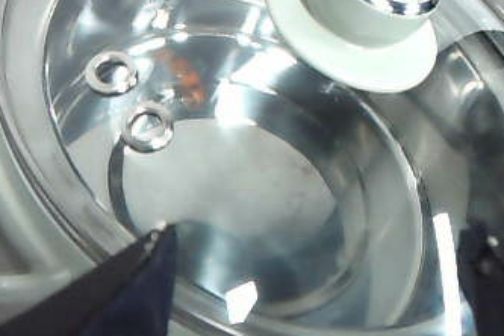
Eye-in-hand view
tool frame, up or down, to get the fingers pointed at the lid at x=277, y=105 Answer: Down.
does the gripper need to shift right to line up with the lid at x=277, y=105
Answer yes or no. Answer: No.
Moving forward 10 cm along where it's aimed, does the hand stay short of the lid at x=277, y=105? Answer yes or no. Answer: Yes.
